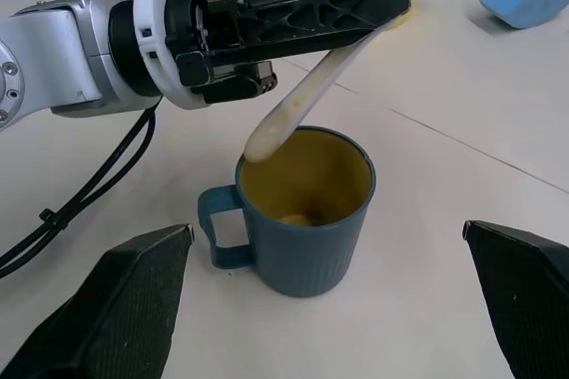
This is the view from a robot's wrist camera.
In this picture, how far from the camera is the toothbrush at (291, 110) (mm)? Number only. 185
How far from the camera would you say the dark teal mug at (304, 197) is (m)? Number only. 0.278
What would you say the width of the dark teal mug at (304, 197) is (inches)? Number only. 3.0
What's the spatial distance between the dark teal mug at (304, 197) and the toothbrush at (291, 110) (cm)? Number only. 10.1
